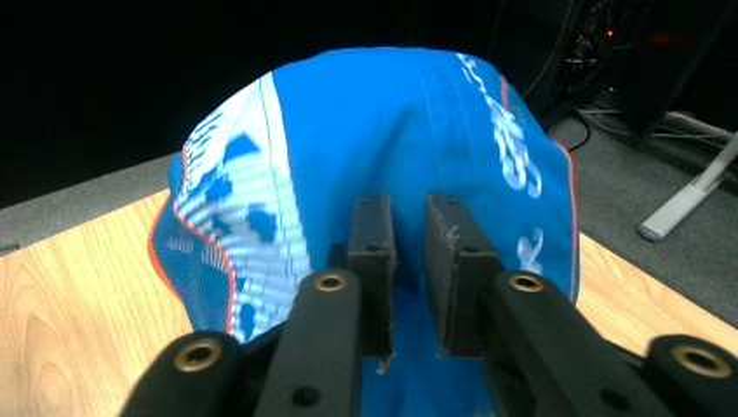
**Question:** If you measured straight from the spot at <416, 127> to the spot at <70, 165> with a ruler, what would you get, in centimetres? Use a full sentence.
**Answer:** From the spot at <416, 127> to the spot at <70, 165> it is 137.9 cm.

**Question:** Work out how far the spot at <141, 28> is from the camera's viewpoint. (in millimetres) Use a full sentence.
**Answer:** The camera sees the spot at <141, 28> at a depth of 999 mm.

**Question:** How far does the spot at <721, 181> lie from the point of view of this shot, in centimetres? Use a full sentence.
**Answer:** The estimated depth of the spot at <721, 181> from the camera is 137.8 cm.

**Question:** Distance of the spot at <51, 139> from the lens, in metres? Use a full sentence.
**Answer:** The spot at <51, 139> lies at roughly 1.058 m from the camera.

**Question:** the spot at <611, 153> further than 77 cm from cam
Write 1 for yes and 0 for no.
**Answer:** 1

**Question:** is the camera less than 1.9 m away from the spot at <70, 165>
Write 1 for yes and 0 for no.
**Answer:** 1

